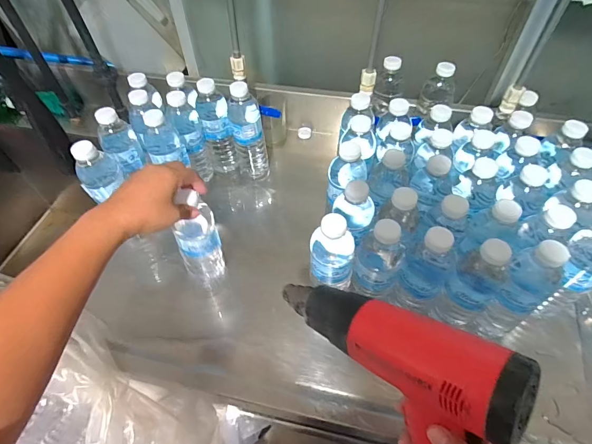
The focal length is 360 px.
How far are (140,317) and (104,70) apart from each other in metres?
0.53

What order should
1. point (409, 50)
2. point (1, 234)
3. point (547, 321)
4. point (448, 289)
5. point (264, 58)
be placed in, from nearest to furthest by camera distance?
point (448, 289)
point (547, 321)
point (409, 50)
point (264, 58)
point (1, 234)

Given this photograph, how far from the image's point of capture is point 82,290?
0.33m

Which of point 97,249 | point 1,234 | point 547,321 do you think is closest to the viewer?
point 97,249

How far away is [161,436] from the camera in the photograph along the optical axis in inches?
20.66

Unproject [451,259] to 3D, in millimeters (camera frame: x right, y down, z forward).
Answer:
(197, 48, 455)

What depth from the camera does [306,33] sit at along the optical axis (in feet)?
2.61

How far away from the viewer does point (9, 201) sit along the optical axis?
1029 millimetres

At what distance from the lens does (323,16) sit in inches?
30.54

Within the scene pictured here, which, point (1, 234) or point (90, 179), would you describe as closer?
point (90, 179)

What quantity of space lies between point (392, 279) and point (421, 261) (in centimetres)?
4.8

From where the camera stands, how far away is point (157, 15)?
858 millimetres

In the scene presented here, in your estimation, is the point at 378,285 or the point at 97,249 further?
the point at 378,285

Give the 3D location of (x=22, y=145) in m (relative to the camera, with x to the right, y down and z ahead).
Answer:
(-0.815, -0.228, 1.073)

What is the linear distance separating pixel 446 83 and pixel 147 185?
0.57m

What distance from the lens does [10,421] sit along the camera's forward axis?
0.26 meters

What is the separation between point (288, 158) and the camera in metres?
0.88

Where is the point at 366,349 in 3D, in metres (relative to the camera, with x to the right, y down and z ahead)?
(0.067, 0.120, 0.338)

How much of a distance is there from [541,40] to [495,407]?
0.56m

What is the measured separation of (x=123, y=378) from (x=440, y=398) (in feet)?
1.44

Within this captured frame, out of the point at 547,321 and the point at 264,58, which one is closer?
the point at 547,321

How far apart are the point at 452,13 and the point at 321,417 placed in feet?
2.73

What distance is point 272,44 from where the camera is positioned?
82.1 cm
